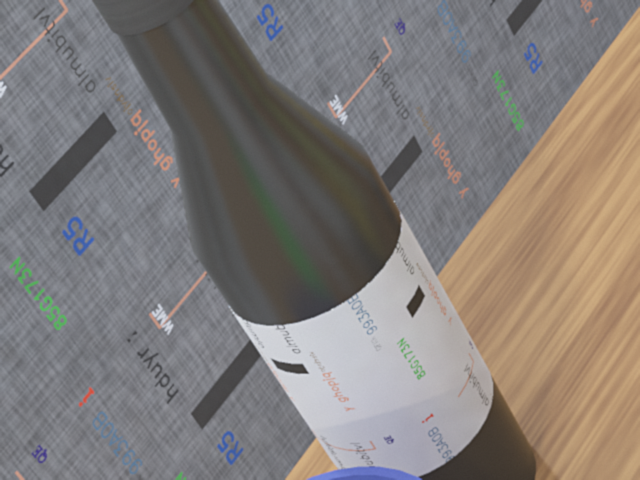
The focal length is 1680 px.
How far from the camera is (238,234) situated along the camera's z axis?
18.80 inches

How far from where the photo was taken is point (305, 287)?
1.588 ft

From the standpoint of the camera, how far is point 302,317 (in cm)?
49.1

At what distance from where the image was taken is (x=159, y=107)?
0.470 meters

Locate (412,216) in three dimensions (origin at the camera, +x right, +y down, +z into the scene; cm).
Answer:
(5.8, -1.5, 105.5)

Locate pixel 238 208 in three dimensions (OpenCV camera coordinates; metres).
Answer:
(-0.023, -0.009, 0.474)

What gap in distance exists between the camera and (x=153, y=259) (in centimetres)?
90.8

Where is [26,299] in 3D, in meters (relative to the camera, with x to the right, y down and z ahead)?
(-0.149, 0.030, 0.851)

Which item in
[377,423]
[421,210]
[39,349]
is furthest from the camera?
[421,210]

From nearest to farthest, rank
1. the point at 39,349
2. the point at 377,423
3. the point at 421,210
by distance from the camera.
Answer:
the point at 377,423
the point at 39,349
the point at 421,210

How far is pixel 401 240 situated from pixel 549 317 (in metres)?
0.137

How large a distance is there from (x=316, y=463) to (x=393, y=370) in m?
0.122

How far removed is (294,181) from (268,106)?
0.073 ft

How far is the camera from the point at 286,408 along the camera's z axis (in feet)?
3.269

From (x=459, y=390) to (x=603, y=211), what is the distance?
15.3 centimetres

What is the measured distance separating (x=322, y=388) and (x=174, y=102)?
104 millimetres

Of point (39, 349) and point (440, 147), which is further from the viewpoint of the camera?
point (440, 147)

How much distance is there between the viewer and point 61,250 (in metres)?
0.863

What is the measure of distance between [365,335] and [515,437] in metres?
0.086

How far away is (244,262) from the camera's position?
0.481m

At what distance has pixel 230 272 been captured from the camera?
1.593 feet

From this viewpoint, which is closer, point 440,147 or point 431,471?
point 431,471

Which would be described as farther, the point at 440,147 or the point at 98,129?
the point at 440,147
